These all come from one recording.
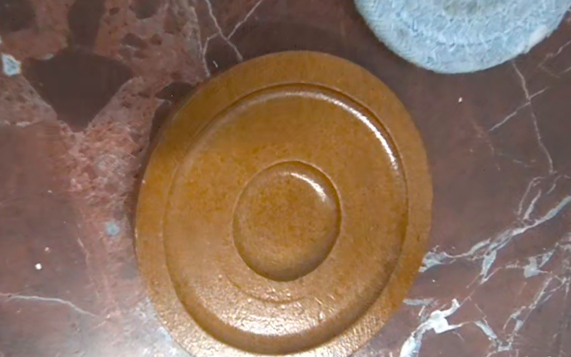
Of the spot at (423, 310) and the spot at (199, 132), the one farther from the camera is the spot at (423, 310).
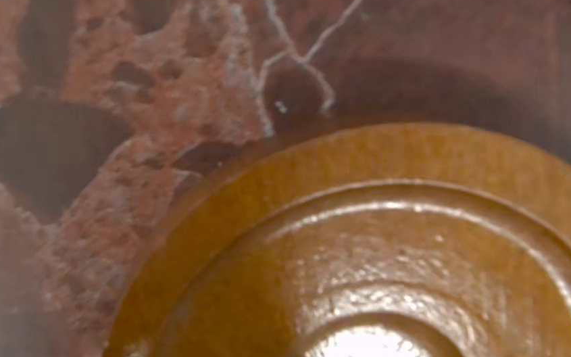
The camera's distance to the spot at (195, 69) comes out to 3 in.
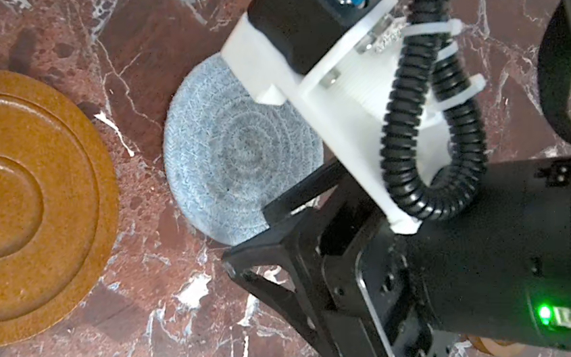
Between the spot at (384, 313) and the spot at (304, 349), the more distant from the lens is the spot at (304, 349).
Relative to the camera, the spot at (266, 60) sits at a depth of 6 in.
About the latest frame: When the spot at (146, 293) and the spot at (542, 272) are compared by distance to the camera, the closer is the spot at (542, 272).
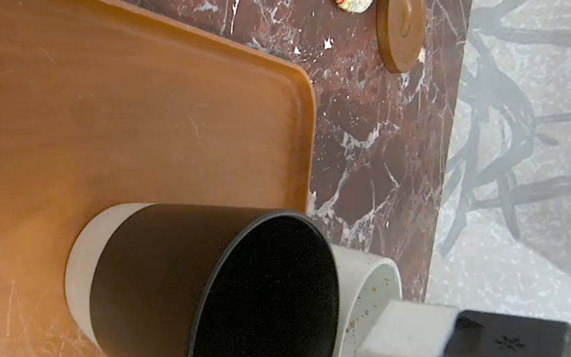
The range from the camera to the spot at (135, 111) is 9 in.
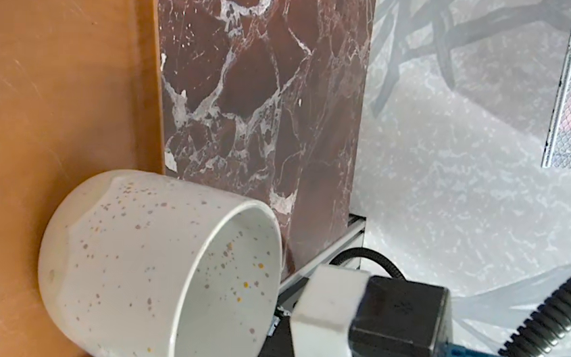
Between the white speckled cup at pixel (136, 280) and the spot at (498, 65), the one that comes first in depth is the white speckled cup at pixel (136, 280).
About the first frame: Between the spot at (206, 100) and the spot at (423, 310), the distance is 5 in.
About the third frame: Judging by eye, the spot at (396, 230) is 6 in from the camera.
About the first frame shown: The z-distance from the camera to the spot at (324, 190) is 7 in.
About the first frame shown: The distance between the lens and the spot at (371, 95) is 7 in.
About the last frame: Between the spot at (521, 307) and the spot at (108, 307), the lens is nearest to the spot at (108, 307).
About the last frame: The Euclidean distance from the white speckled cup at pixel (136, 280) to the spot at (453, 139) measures 23 in.
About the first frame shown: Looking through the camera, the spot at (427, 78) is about 7 in away.
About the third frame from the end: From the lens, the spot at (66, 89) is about 8 in away.
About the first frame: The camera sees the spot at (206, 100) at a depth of 6 in.
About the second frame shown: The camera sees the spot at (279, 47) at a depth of 3 in.
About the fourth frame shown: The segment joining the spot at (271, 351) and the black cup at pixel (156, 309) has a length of 3 in.
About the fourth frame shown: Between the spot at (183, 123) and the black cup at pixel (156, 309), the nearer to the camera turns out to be the black cup at pixel (156, 309).
